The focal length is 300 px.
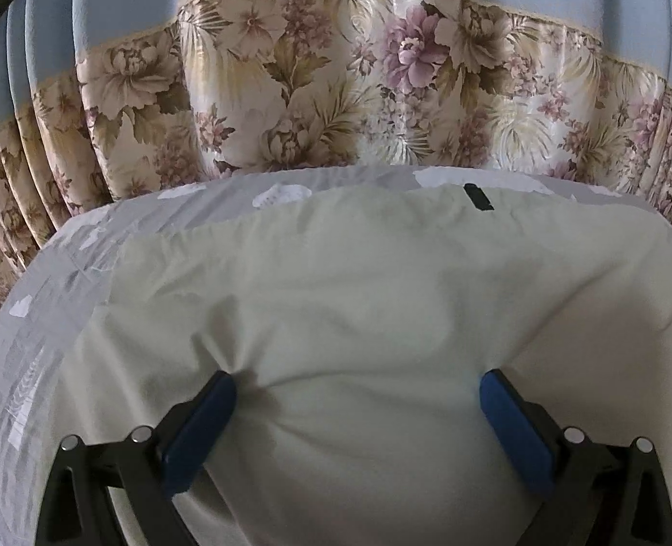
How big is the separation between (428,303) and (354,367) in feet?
0.152

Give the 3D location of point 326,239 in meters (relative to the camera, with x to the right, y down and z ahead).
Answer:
(-0.006, -0.020, 0.174)

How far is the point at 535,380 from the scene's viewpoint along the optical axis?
4.13 inches

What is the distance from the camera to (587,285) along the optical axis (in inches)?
5.26

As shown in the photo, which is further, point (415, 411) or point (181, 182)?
point (181, 182)

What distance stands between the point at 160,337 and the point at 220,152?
28.1 centimetres

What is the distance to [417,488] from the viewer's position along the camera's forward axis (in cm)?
8.2

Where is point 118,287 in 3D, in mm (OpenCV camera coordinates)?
(-156, 9, 170)

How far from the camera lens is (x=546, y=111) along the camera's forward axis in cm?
32.2

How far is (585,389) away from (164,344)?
0.211 metres

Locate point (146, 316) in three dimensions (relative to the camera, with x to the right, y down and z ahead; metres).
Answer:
(-0.112, 0.024, 0.148)

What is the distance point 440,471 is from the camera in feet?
0.278

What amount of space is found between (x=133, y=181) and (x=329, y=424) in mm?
477

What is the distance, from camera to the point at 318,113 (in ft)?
1.322

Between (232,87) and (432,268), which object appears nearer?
(432,268)

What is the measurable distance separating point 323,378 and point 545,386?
0.332ft

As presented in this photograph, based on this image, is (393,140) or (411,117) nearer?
(411,117)

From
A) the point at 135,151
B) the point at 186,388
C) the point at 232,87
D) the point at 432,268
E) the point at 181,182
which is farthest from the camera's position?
the point at 181,182

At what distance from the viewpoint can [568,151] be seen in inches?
13.04

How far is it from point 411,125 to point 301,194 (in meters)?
0.200

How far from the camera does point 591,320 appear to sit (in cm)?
11.9

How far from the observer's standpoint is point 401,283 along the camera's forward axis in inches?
5.72

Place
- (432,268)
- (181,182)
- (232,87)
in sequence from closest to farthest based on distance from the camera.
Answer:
1. (432,268)
2. (232,87)
3. (181,182)
